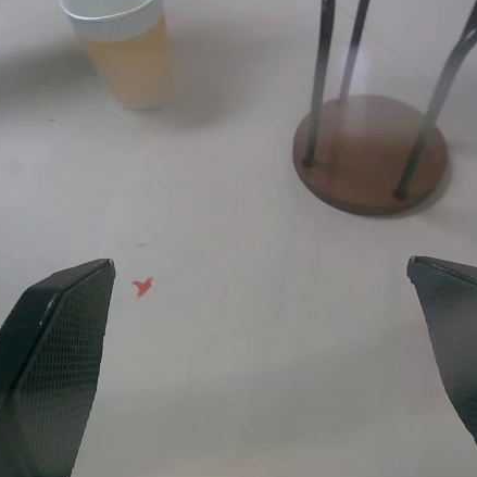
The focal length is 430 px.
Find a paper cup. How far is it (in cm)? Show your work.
Location: (136, 61)
Edge pixels: (85, 42), (167, 34)
Span in pixels = √((167 − 85)² + (42 − 34)²) = 82 px
Real span ≈ 5.9 cm
Distance from the camera = focal length × real span ÷ span in pixels = 430 × 5.9 ÷ 82 = 30.9 cm
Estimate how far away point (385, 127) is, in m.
0.314
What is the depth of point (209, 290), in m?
0.263
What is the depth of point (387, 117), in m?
0.320
